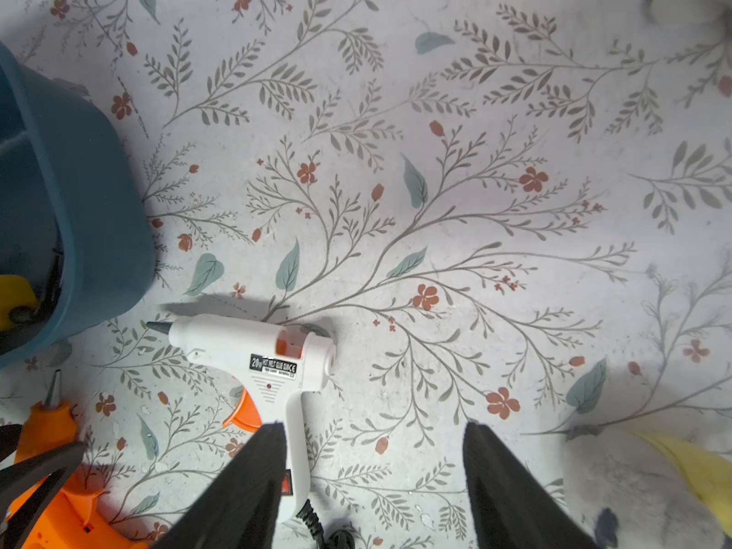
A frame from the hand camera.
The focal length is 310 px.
Question: So how far is point x=726, y=435 from point x=169, y=122 in centimetres?
Answer: 39

Question: What distance is point x=649, y=244 from the camera at in centimetres?
Answer: 17

Question: Depth of point x=726, y=435 from the viewer in centimetres?
Answer: 17

Question: Compute the depth of point x=621, y=491 in camera coordinates. Measure in centimetres.
Answer: 14

Question: What is the depth value of point x=169, y=122 in centimetres?
Answer: 21

Question: Let me know the depth of point x=262, y=158. Measure in centimetres.
Answer: 20

Question: What's the depth to point x=247, y=235 in centimetres?
Answer: 21

Question: How far away from the viewer does point x=358, y=20 sit in centimetres?
Answer: 19

